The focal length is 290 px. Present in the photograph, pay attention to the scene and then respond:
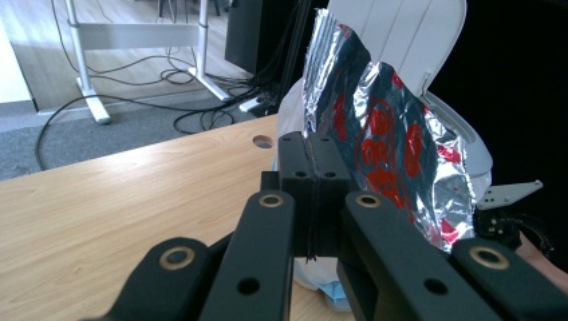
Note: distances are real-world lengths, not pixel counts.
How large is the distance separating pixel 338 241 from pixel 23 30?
2980 mm

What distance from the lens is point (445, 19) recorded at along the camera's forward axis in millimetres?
328

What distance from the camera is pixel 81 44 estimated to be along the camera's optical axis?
153.5 centimetres

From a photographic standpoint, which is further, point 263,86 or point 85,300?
point 263,86

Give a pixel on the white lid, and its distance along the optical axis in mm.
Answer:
(402,34), 335 mm

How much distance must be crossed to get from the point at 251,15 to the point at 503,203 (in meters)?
1.810

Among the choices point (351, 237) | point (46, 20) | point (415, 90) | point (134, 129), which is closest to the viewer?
point (351, 237)

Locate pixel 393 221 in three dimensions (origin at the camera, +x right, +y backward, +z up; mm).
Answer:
(26, -70, -15)

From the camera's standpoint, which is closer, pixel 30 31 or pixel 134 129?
pixel 134 129

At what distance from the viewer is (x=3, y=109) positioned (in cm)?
136.4

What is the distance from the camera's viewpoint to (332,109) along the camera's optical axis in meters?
0.149

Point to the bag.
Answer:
[382,134]

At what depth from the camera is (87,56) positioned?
2.043 metres

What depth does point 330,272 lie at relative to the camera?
33.2 centimetres

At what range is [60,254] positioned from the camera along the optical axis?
0.359m

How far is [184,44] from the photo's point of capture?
1957 millimetres

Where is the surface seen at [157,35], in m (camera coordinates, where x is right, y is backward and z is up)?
(-0.789, -1.802, 0.783)

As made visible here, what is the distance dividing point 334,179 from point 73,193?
48.0cm

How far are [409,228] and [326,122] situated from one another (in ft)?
0.290
